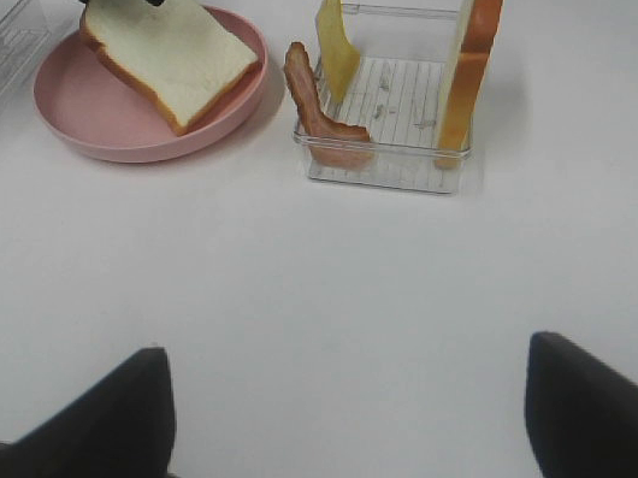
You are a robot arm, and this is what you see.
Say how the jaws should travel, in their own frame, to arrive at the orange crust at x=486, y=11.
Answer:
For the jaws to reach the orange crust at x=486, y=11, they need to travel 4.1 inches to the right, 2.4 inches up and 12.7 inches forward.
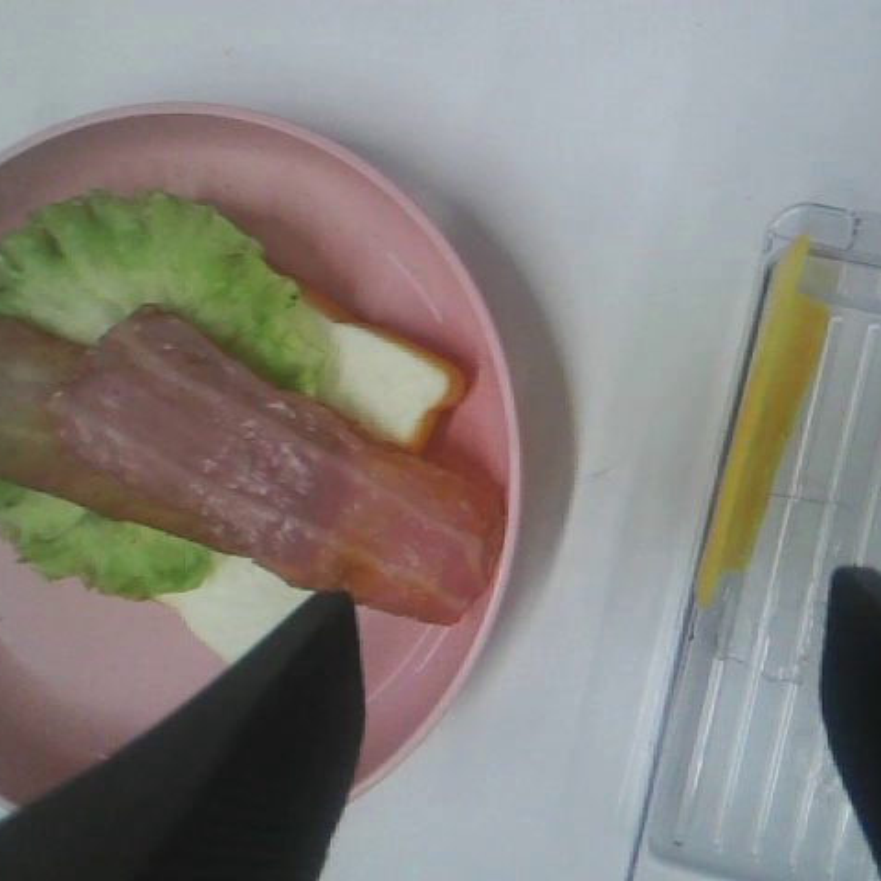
Say how the jaws should travel, in their own frame, to arrive at the plate at x=87, y=669.
Answer:
For the jaws to reach the plate at x=87, y=669, they need to travel 5.8 inches to the left, 4.1 inches down and 5.4 inches forward.
